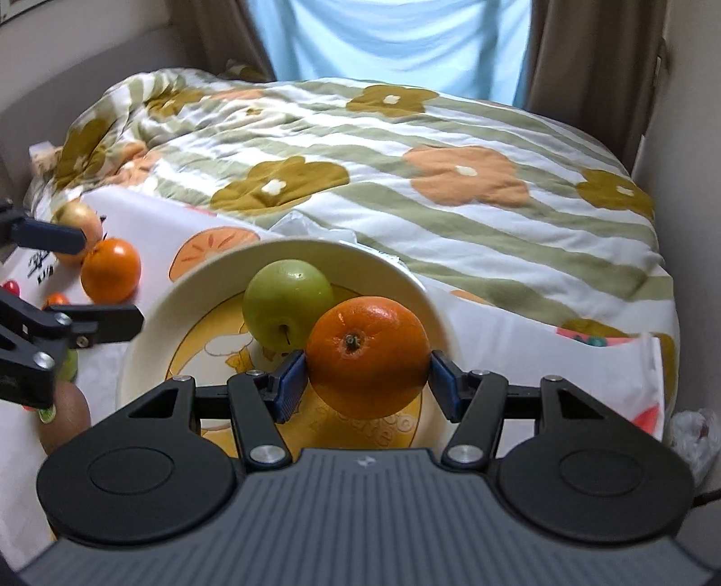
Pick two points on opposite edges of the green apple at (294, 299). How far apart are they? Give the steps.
Actual span ≈ 5.5 cm
Opposite edges: (249, 332), (326, 277)
Apparent span = √((326 − 249)² + (332 − 277)²) = 95 px
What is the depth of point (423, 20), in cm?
106.7
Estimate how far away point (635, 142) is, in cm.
83.8
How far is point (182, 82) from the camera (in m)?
1.15
